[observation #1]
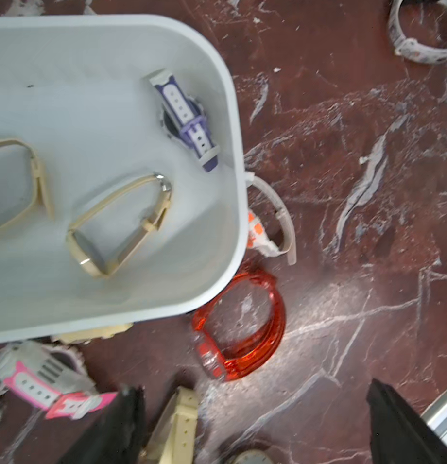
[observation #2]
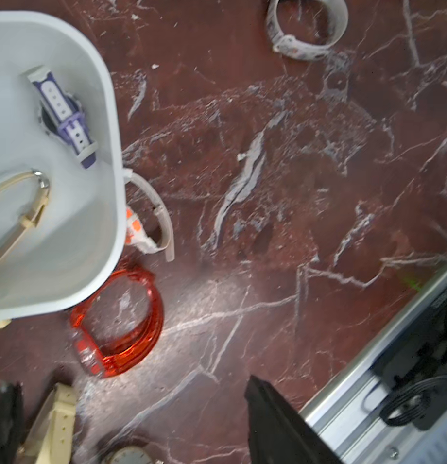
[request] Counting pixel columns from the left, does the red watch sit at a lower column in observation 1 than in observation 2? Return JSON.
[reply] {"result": "no"}
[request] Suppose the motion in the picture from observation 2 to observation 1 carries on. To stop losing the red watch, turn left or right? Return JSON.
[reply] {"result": "right"}
